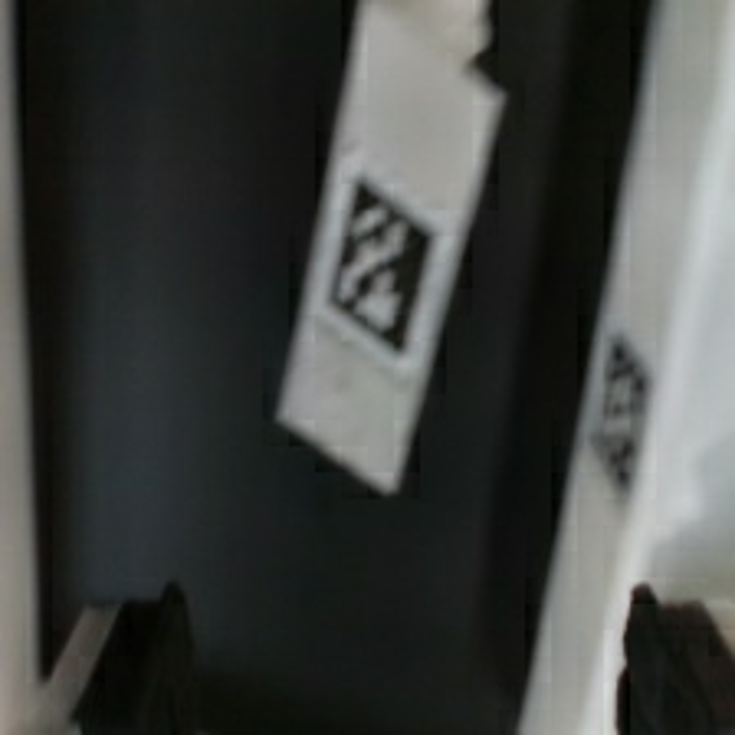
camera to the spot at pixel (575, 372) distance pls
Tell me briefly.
15.4 cm, roughly.
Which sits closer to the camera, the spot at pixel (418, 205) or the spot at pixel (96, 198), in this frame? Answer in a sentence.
I'd say the spot at pixel (418, 205).
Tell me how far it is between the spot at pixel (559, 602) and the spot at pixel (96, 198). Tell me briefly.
approx 15.3 cm
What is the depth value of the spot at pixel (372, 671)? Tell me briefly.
Looks like 17.7 cm.
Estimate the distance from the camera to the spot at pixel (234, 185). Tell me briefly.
14.3 cm from the camera.
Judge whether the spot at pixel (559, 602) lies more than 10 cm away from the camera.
Yes
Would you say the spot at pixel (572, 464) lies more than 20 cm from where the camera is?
No
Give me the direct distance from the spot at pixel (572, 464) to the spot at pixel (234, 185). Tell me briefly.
Estimated: 11.1 cm.
